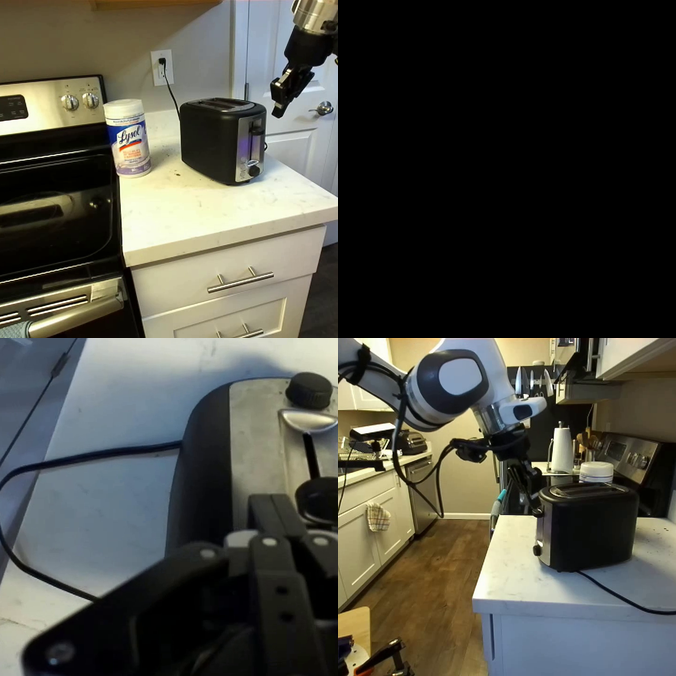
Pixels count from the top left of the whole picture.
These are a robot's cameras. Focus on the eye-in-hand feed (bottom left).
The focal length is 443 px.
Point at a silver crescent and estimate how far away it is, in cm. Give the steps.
Position in the image: (311, 420)
Endpoints: (281, 418), (334, 427)
Apparent size = √((334 − 281)² + (427 − 418)²) = 54 px
Physical size ≈ 3.5 cm
Distance = focal length × physical size ÷ apparent size = 443 × 3.5 ÷ 54 = 28.7 cm
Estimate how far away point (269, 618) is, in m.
0.09
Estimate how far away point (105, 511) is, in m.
0.44
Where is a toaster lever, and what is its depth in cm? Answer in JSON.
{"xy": [335, 500], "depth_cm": 22.1}
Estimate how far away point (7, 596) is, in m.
0.57
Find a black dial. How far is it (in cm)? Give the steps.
Position in the image: (310, 390)
Endpoints: (288, 386), (331, 395)
Apparent size = √((331 − 288)² + (395 − 386)²) = 44 px
Physical size ≈ 2.8 cm
Distance = focal length × physical size ÷ apparent size = 443 × 2.8 ÷ 44 = 28.2 cm
